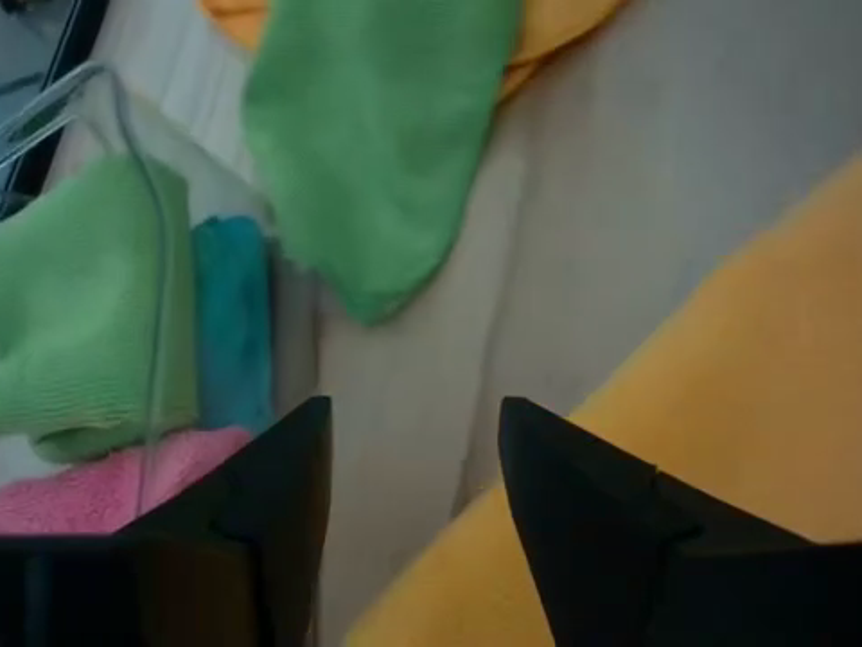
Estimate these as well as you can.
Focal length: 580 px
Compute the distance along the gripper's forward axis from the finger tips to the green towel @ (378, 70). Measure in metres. about 0.145 m
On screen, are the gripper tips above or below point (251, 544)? above
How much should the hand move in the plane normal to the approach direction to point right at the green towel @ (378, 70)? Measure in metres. 0.009 m left, then 0.072 m up
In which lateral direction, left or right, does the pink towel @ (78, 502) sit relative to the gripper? left
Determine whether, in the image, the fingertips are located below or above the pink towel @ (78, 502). above
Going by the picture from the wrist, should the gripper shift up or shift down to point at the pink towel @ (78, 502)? down
